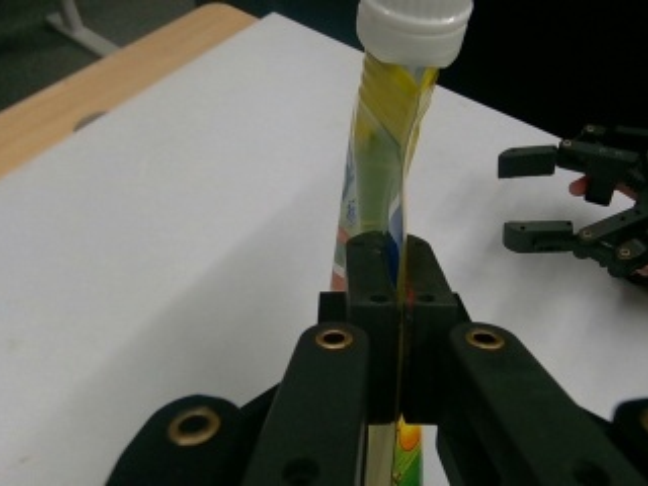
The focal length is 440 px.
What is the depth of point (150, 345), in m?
0.274
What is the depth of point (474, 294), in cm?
32.1
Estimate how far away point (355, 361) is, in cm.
6.7
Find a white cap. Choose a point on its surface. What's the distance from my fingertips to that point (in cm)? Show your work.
Where the fingertips would meet: pixel (377, 272), depth ≈ 11.4 cm
White cap: pixel (410, 29), depth ≈ 8.5 cm
Forward = object depth − fingertip depth = 8.5 − 11.4 = -2.9 cm
Right of the fingertips ≈ 0.4 cm
Down from the fingertips ≈ -4.9 cm
Straight-line distance = √(forward² + right² + down²) = √((-2.9)² + 0.4² + (-4.9)²) = 5.7 cm
